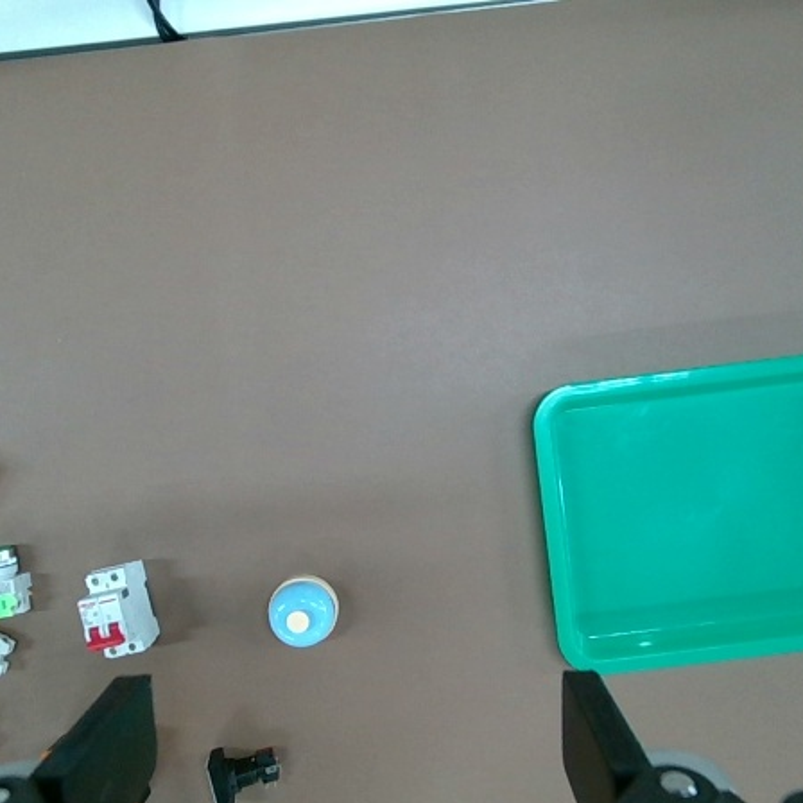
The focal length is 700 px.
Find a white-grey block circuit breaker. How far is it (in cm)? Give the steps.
Location: (119, 622)
Edge pixels: (107, 569), (126, 653)
Apparent size = √((126 − 107)² + (653 − 569)²) = 86 px
Actual size ≈ 7.5 cm
Depth = focal length × actual size ÷ apparent size = 700 × 7.5 ÷ 86 = 61.0 cm
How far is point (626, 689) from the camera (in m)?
0.65
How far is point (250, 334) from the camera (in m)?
0.64
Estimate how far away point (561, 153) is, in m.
0.63
